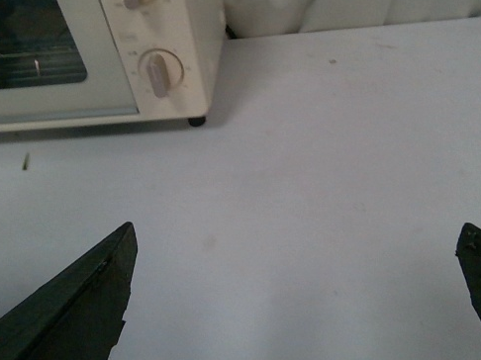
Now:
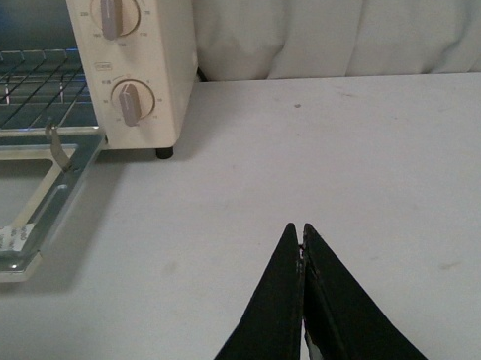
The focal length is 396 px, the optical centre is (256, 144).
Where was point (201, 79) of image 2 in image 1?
[230, 37]
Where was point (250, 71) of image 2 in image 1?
[282, 25]
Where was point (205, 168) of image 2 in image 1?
[239, 135]
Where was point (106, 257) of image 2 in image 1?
[146, 232]
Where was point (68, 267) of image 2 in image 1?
hidden
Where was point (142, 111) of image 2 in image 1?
[170, 81]
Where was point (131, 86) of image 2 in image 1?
[157, 56]
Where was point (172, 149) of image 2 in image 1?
[204, 117]
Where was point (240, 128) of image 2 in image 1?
[273, 89]
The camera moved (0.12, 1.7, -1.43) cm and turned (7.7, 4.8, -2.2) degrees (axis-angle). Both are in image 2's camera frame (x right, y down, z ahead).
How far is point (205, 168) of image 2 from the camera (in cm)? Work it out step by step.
In image 1: (239, 135)
Lens distortion: small
With the camera's turn undone = (239, 135) rotated by (-7.7, -4.8, 2.2) degrees = (205, 187)
Disparity in y = 187 − 168 = 19 px
Pixels from centre = 187 − 144 = 43 px
Depth = (focal length × move down − pixels from centre × move ahead) ÷ disparity = (396 × 1.7 − 43 × (-1.43)) ÷ 19 = (673.2 − (-61.49)) ÷ 19 = 734.69 ÷ 19 = 38.7 cm
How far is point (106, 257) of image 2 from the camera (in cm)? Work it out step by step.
In image 1: (146, 232)
Lens distortion: small
With the camera's turn undone = (146, 232) rotated by (-7.7, -4.8, 2.2) degrees = (99, 288)
Disparity in y = 288 − 257 = 31 px
Pixels from centre = 288 − 144 = 144 px
Depth = (focal length × move down − pixels from centre × move ahead) ÷ disparity = (396 × 1.7 − 144 × (-1.43)) ÷ 31 = (673.2 − (-205.92)) ÷ 31 = 879.12 ÷ 31 = 28.4 cm
